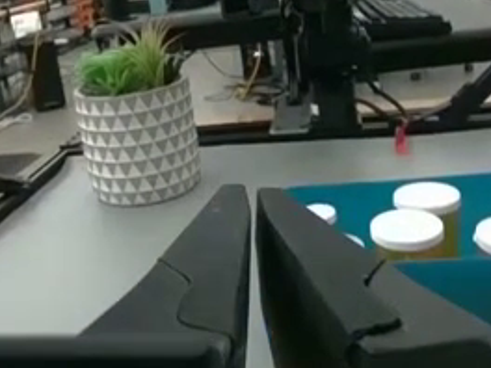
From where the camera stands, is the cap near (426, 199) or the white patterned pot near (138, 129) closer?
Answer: That would be the cap.
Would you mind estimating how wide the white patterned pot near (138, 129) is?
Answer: It's about 10.4 centimetres across.
